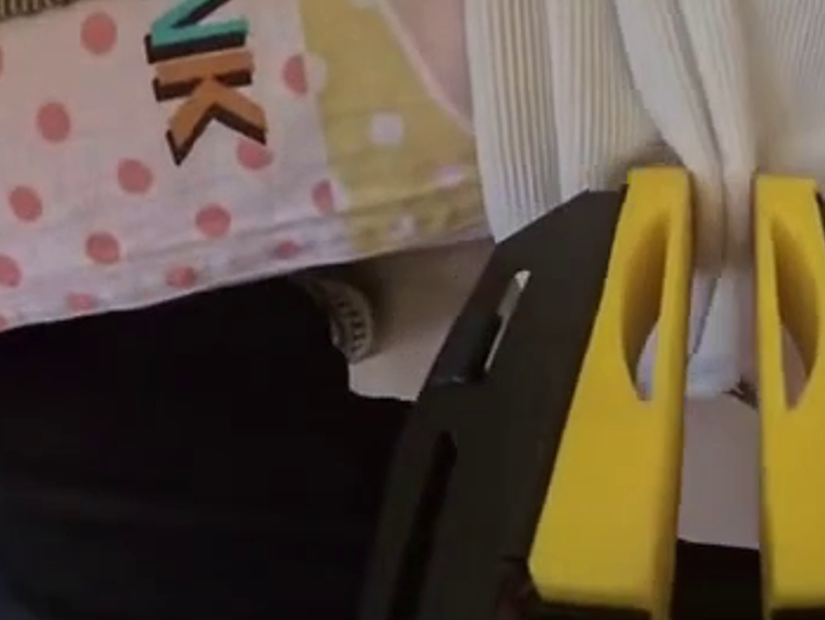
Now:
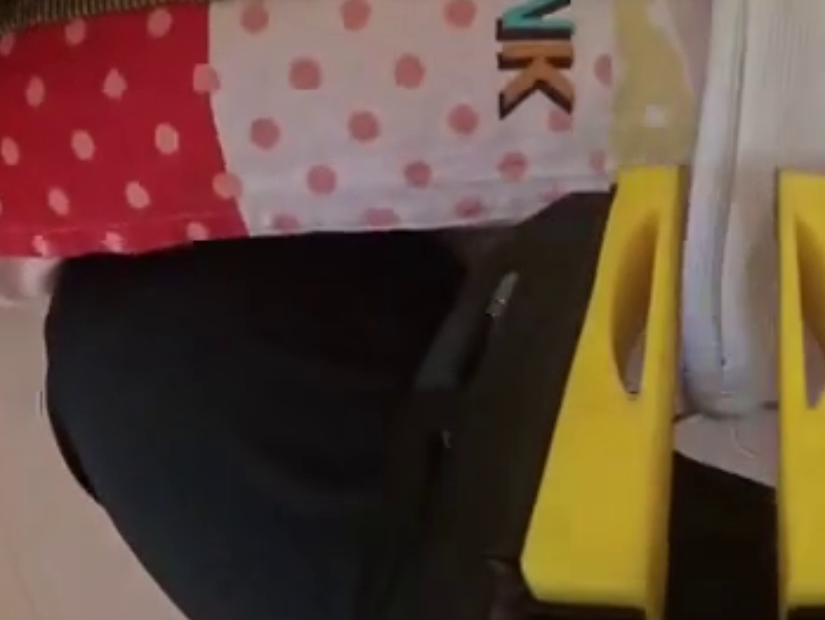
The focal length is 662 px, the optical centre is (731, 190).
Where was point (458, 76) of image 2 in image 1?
[112, 119]
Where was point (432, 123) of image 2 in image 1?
[99, 184]
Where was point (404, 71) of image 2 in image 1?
[50, 125]
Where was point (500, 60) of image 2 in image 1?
[158, 88]
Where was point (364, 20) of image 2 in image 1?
out of view
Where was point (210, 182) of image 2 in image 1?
out of view
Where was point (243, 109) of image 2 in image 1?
out of view
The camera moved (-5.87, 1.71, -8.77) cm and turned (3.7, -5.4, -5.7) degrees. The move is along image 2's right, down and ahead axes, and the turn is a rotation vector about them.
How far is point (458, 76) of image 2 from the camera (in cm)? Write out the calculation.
Same point in image 1: (112, 119)
Lens distortion: too large to triangulate
Estimated depth ≈ 25.1 cm
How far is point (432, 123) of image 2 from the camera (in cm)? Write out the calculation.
Same point in image 1: (99, 184)
Lens distortion: too large to triangulate
Estimated depth ≈ 25.3 cm
